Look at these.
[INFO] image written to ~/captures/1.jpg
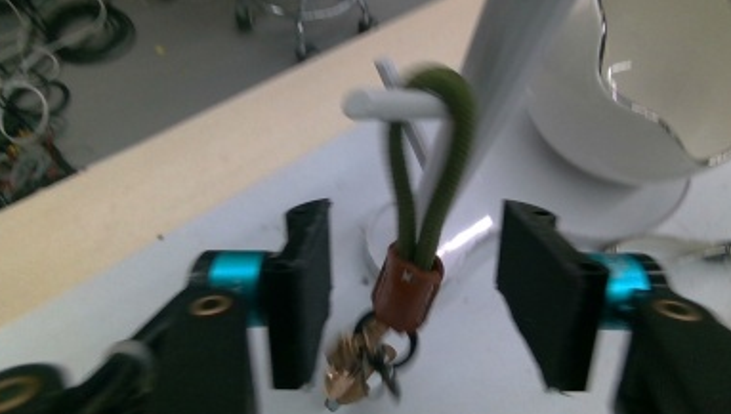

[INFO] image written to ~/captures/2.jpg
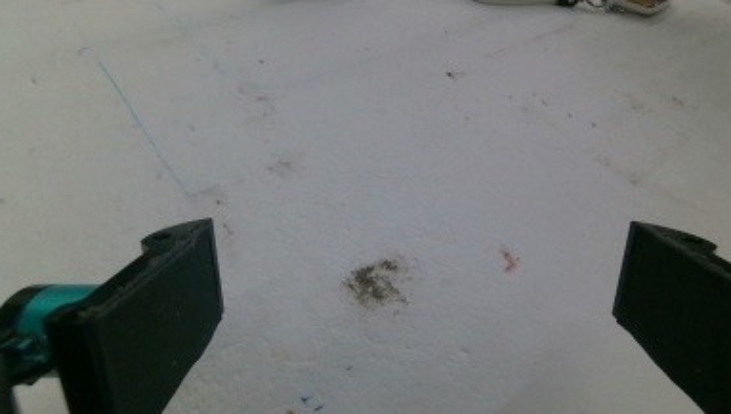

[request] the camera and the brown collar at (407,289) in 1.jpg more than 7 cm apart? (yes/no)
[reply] yes
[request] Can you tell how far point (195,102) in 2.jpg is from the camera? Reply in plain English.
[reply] Point (195,102) in 2.jpg appears at a camera distance of 21.9 cm.
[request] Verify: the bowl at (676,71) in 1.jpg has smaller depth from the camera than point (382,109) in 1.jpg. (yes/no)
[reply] no
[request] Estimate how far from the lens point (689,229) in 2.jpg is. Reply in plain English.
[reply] The camera sees point (689,229) in 2.jpg at a depth of 18.4 cm.
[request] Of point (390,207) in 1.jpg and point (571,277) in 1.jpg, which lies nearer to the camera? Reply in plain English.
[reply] In the comparison between point (390,207) in 1.jpg and point (571,277) in 1.jpg, the closer to the camera is point (571,277) in 1.jpg.
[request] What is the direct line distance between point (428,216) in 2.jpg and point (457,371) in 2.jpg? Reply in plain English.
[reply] The straight-line distance between point (428,216) in 2.jpg and point (457,371) in 2.jpg is 6.7 cm.
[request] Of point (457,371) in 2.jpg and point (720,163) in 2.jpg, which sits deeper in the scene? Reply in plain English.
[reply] When point (457,371) in 2.jpg and point (720,163) in 2.jpg are compared by camera distance, the farther is point (720,163) in 2.jpg.
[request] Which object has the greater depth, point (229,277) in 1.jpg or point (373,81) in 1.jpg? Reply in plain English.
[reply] Between point (229,277) in 1.jpg and point (373,81) in 1.jpg, the greater distance from the camera belongs to point (373,81) in 1.jpg.
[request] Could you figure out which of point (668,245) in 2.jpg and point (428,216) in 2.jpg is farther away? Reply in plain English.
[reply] Between point (668,245) in 2.jpg and point (428,216) in 2.jpg, the one lying at greater depth is point (428,216) in 2.jpg.
